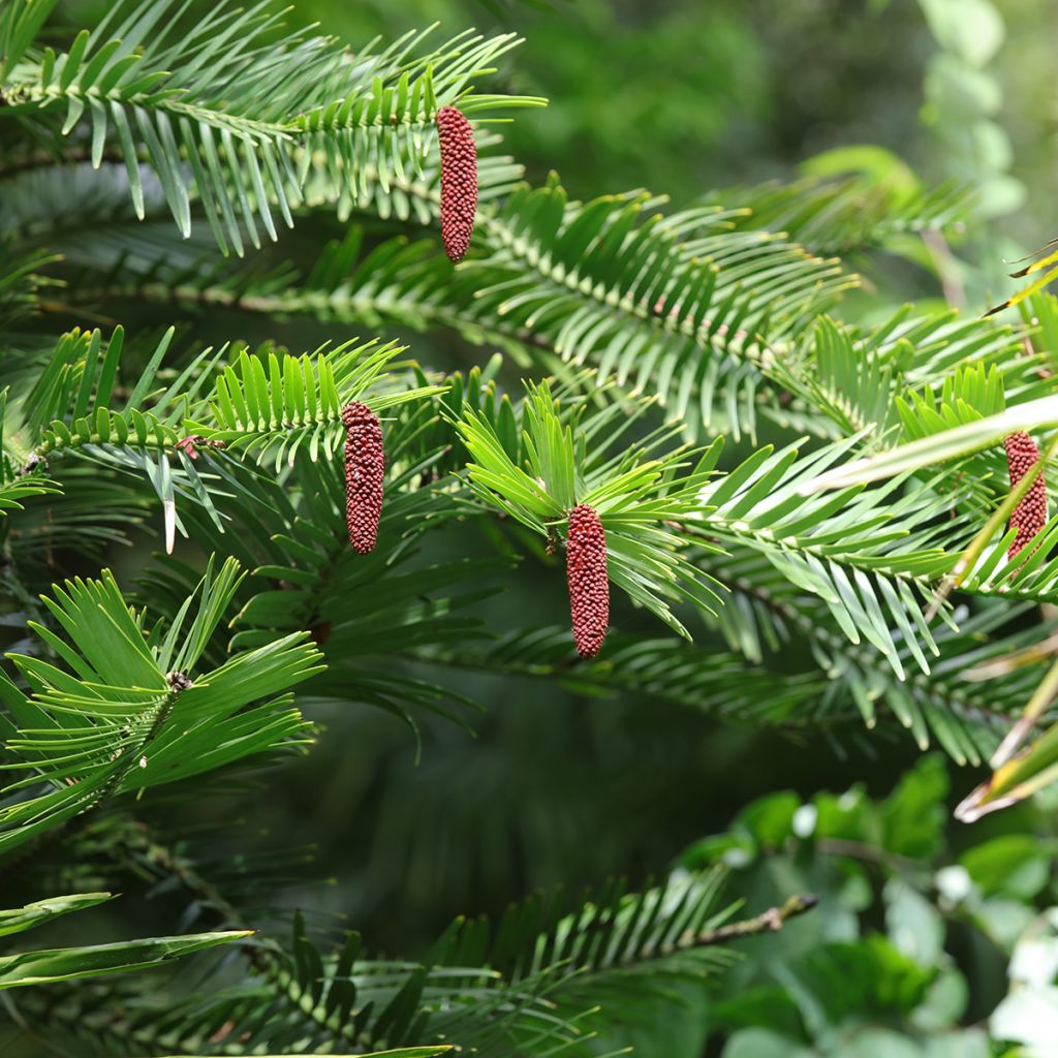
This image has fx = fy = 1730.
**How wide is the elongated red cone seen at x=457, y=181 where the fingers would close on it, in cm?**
Around 1.2 centimeters

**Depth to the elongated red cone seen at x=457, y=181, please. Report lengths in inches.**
Around 23.7 inches

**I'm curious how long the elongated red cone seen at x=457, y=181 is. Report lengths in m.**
Around 0.054 meters

